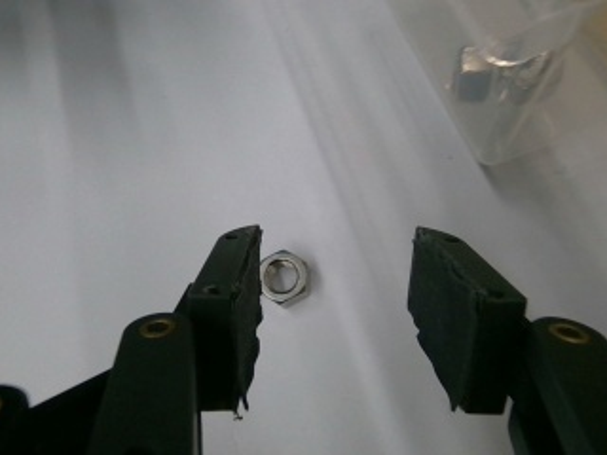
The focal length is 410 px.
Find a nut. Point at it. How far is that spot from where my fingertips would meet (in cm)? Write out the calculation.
Where the fingertips would meet: at (327, 251), depth: about 11.2 cm
Nut: at (283, 260), depth: about 18.1 cm
Forward = object depth - fingertip depth = 18.1 - 11.2 = 6.9 cm
Right of the fingertips: about -1.4 cm
Down from the fingertips: about 0.8 cm
Straight-line distance = sqrt(forward^2 + right^2 + down^2) = sqrt(6.9^2 + (-1.4)^2 + 0.8^2) = 7.1 cm
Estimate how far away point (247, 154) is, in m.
0.209
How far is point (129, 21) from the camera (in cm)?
25.4
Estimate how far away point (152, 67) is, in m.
0.239
